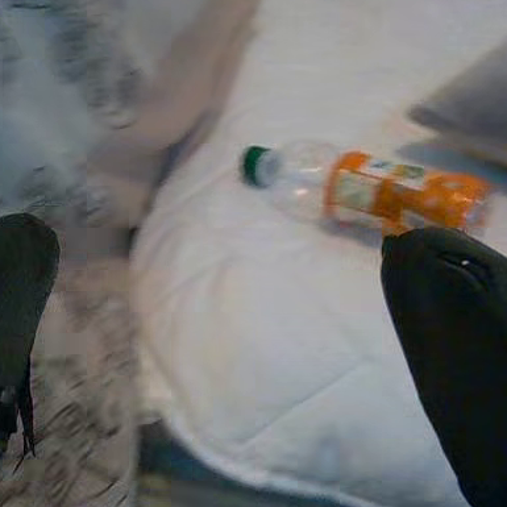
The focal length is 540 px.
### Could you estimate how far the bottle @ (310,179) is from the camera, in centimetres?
It's about 41.3 centimetres away.

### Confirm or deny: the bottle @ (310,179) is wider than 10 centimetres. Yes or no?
no

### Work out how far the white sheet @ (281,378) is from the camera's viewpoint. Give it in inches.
It's roughly 12.3 inches from the lens.

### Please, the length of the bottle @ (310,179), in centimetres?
Around 18.2 centimetres, longest side.

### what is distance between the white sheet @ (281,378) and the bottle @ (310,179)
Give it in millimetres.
Best guess: 163 millimetres.

